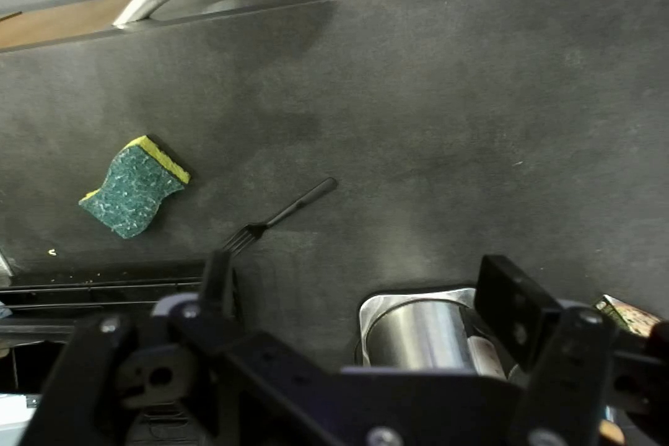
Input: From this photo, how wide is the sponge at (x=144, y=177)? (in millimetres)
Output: 68 millimetres
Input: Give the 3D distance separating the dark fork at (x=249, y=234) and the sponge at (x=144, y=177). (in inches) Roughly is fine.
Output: 5 inches
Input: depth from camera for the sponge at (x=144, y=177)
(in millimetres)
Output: 491 millimetres
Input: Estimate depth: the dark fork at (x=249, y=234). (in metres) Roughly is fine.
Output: 0.55 metres
